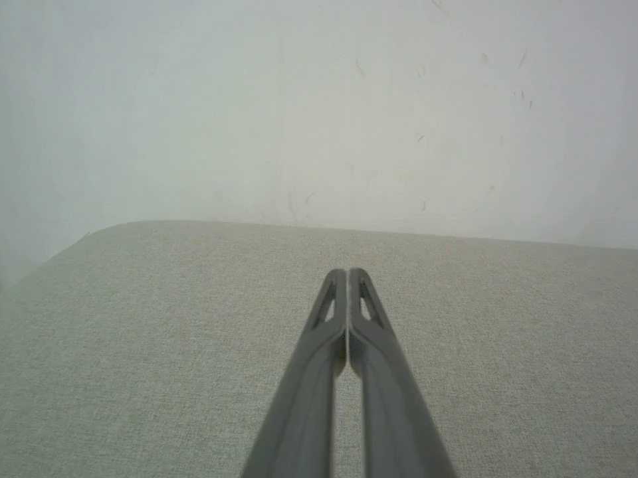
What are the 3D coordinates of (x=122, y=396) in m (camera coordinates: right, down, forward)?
(-0.144, 0.116, 0.248)

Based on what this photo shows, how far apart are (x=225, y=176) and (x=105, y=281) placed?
13.06 inches

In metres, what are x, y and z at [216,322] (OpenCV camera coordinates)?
(-0.094, 0.078, 0.309)

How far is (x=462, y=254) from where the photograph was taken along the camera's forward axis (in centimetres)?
42.5

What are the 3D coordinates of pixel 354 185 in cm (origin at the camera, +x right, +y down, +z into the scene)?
(7.0, -10.4, 64.0)

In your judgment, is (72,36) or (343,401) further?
(72,36)

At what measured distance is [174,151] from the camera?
2.160 ft

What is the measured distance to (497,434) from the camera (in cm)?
20.4

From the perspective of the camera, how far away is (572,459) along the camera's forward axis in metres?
0.185

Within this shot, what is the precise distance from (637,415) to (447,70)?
1.734 feet

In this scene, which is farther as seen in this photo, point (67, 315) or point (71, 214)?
point (71, 214)

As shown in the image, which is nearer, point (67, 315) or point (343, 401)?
point (343, 401)

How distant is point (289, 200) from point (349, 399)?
1.612 ft

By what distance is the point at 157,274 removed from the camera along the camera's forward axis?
1.281 ft

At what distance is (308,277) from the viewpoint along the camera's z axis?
14.55 inches

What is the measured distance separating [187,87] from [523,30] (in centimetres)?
56.9

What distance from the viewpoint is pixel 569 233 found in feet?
2.031

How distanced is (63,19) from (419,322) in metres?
0.737

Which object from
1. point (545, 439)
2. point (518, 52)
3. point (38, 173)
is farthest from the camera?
point (38, 173)

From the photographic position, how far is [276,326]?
0.301 meters

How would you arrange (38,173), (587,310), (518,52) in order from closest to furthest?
(587,310) → (518,52) → (38,173)

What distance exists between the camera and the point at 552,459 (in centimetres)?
18.6

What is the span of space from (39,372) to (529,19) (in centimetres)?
74.8
